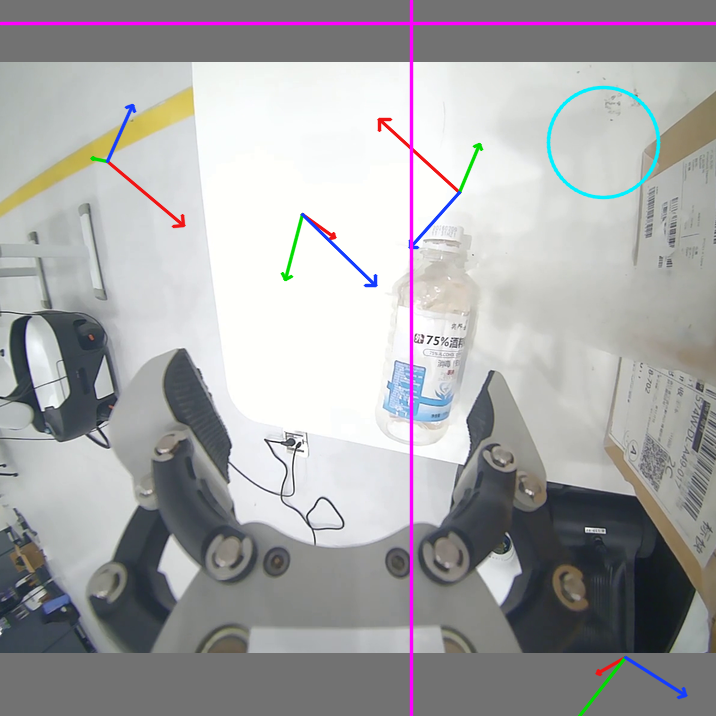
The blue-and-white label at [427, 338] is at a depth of 22.2 centimetres.
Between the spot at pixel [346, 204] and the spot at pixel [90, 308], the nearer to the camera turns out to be the spot at pixel [346, 204].
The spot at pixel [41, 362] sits 121.5 centimetres from the camera.
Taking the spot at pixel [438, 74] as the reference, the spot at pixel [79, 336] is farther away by 110.4 centimetres.
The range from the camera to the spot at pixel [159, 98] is 102.0 centimetres.
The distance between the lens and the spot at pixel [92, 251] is 132.1 centimetres.
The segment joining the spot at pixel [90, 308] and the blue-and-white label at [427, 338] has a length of 200.7 centimetres.
